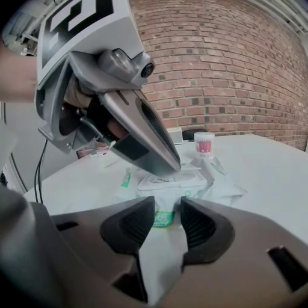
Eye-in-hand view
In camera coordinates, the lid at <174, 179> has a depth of 12 cm.
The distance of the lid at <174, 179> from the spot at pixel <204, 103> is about 55 cm.
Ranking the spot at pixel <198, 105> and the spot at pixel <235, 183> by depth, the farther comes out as the spot at pixel <198, 105>.
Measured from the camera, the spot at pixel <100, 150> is 56 cm away.
